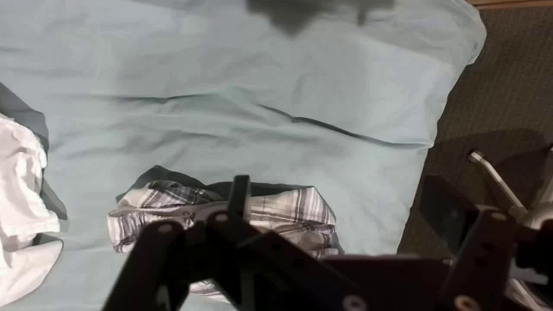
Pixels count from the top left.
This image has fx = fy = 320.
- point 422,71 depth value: 42.9 centimetres.
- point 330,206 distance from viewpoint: 50.5 centimetres.
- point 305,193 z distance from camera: 46.8 centimetres.
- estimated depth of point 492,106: 132.8 centimetres.
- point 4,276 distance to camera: 45.9 centimetres.
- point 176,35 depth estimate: 39.4 centimetres.
